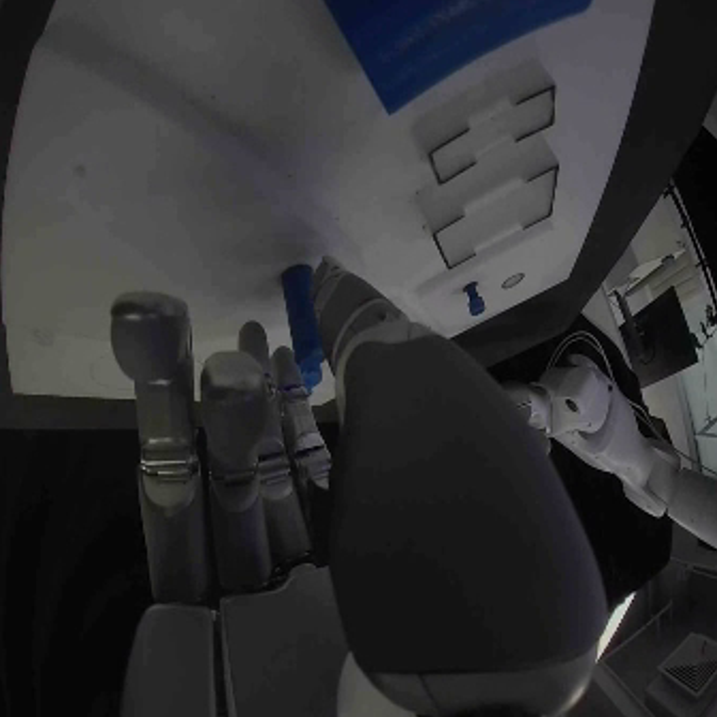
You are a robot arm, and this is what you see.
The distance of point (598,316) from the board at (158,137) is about 167.0 cm.
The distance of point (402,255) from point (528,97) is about 10.3 cm.
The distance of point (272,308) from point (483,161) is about 12.2 cm.
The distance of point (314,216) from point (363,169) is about 2.6 cm.
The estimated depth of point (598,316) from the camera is 114.3 cm.
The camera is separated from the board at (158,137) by 6.1 cm.
